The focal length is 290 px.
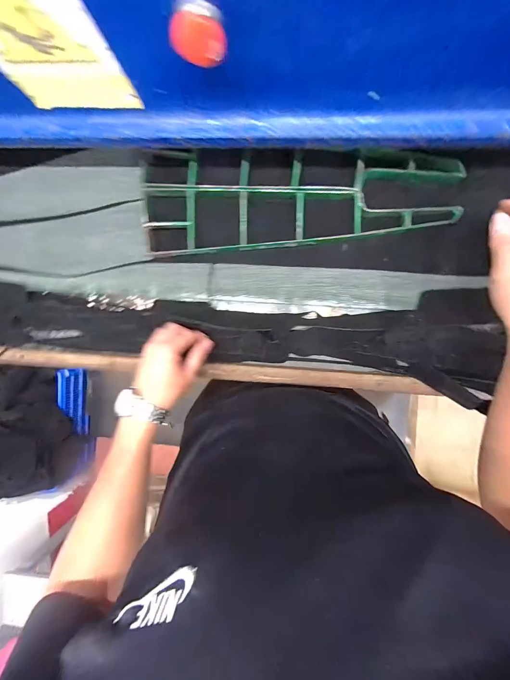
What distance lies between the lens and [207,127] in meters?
0.373

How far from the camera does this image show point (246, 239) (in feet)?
1.537

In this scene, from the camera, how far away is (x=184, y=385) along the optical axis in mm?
423

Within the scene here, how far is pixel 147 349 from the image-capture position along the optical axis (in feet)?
1.383

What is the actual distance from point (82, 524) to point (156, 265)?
379 millimetres

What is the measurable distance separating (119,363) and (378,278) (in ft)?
1.558

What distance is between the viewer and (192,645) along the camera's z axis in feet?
0.482

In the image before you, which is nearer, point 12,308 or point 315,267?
point 315,267

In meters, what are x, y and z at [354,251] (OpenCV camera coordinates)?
(0.164, -0.146, 0.482)

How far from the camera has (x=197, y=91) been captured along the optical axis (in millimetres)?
342

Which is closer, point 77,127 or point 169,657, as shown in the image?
point 169,657

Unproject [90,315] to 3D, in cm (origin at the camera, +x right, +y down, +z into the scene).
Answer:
(-31.4, -4.6, 56.0)

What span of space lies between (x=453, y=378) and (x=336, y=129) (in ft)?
1.353

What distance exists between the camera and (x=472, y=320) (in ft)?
1.509

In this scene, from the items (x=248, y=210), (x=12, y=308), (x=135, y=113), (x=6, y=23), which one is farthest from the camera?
(x=12, y=308)

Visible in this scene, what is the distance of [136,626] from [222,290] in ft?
1.371

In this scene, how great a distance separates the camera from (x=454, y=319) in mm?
470

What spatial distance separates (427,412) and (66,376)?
180.7 centimetres

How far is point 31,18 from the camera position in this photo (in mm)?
256

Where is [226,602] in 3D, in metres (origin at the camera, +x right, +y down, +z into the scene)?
(-0.015, 0.144, 0.161)

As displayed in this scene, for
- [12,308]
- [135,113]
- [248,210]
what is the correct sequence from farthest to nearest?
[12,308] > [248,210] > [135,113]

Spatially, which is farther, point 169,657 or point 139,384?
point 139,384

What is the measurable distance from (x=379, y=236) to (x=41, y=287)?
0.608 meters
